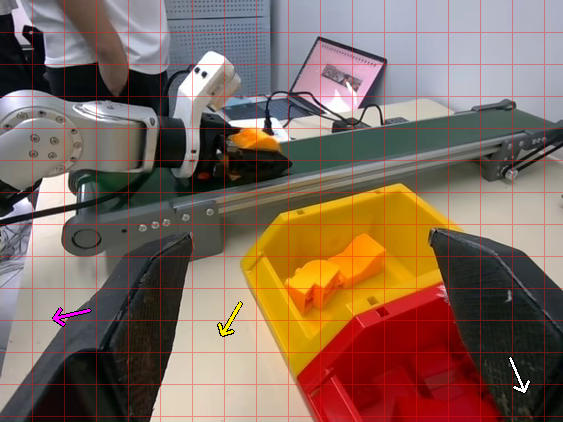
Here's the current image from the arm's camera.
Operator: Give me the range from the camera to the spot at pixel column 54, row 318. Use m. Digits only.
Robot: 0.307
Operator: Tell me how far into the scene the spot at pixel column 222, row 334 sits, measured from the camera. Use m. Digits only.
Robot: 0.298
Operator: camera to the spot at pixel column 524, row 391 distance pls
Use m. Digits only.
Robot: 0.063
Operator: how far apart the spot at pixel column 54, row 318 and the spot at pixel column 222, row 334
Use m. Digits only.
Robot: 0.152
